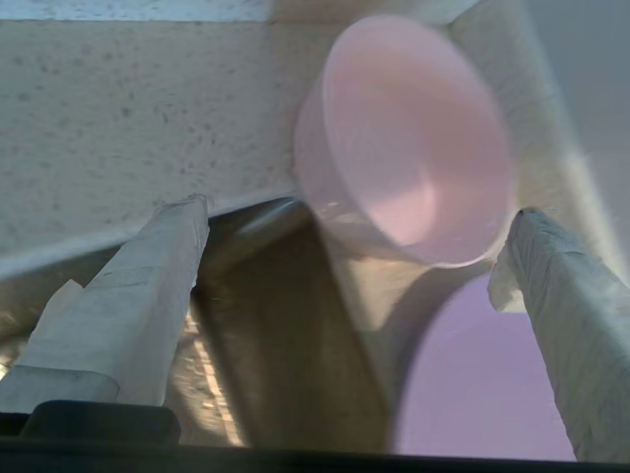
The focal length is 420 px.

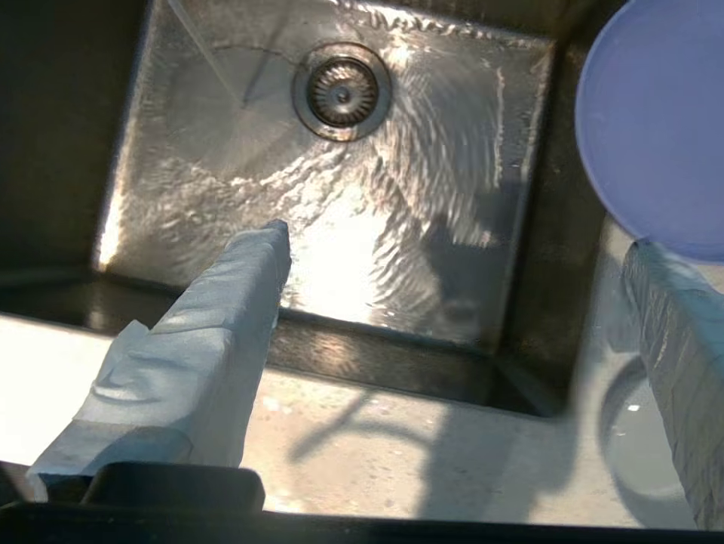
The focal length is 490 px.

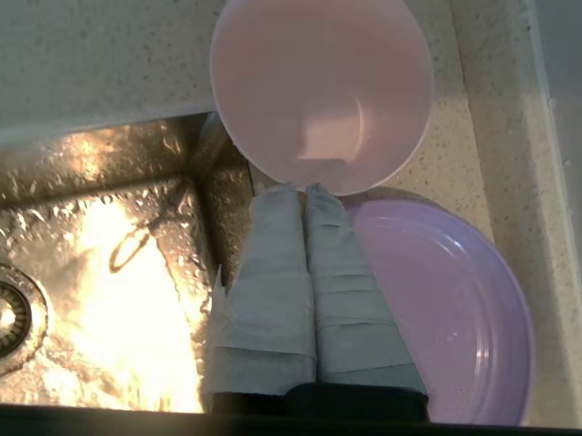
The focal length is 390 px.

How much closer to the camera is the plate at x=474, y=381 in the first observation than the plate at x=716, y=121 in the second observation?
82 millimetres

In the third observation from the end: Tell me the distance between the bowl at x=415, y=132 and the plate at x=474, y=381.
151 millimetres

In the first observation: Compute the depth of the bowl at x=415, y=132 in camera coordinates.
254 millimetres

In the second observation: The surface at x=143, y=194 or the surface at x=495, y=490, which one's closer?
the surface at x=495, y=490

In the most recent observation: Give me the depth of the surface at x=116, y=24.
228 millimetres

